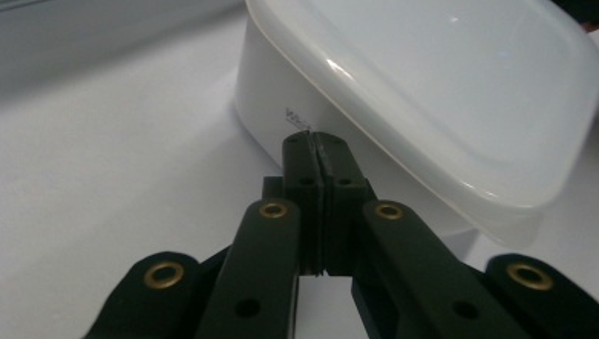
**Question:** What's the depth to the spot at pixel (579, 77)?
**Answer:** 12.5 cm.

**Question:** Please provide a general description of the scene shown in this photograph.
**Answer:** A dark gripper with brass-coloured rings extends from the bottom of the image over a white surface. Beyond it lies a glossy white object with rounded corners and a small dark marking on its side.

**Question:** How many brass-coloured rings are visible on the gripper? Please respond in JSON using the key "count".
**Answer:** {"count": 4}

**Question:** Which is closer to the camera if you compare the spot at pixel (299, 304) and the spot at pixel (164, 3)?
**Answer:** The spot at pixel (299, 304).

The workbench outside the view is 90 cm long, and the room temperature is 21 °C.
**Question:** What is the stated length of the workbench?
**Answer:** 90 cm

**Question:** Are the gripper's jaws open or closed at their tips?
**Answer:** Closed

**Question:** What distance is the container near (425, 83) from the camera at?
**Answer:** 9.2 cm.

